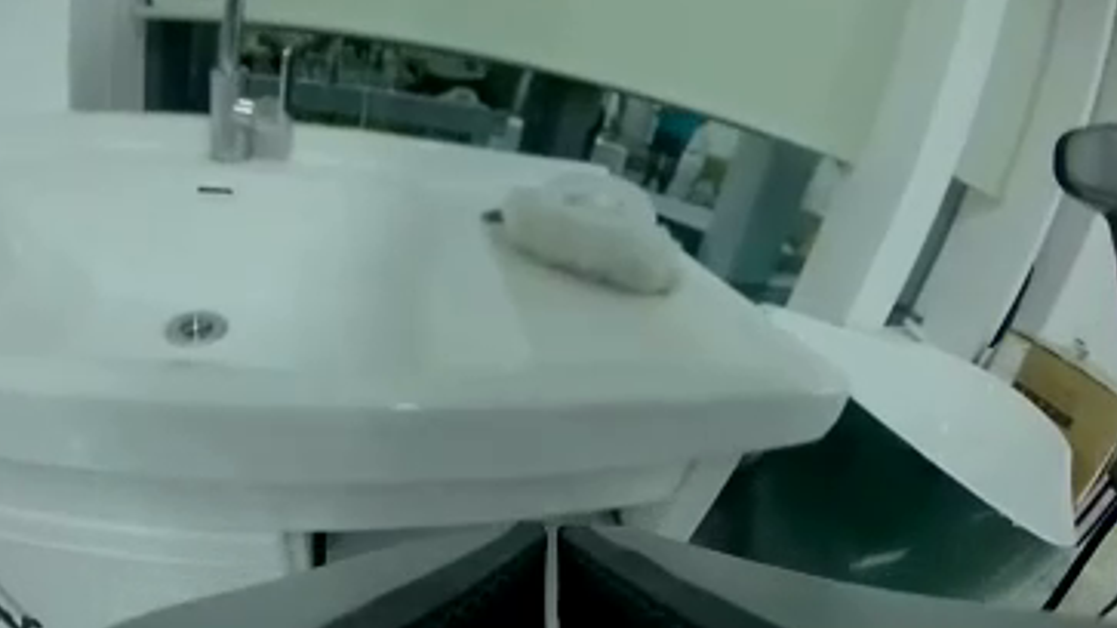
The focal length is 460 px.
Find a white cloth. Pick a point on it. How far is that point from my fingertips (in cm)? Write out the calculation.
Where the fingertips would meet: at (578, 509), depth ≈ 11.0 cm
White cloth: at (589, 229), depth ≈ 41.3 cm
Forward = object depth - fingertip depth = 41.3 - 11.0 = 30.3 cm
Right of the fingertips ≈ 3.1 cm
Down from the fingertips ≈ -11.4 cm
Total distance = sqrt(forward^2 + right^2 + down^2) = sqrt(30.3^2 + 3.1^2 + (-11.4)^2) = 32.5 cm
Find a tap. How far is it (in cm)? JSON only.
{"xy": [223, 26], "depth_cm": 39.9}
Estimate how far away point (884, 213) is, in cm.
101.9
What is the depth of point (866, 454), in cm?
53.7
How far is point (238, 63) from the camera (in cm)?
43.0
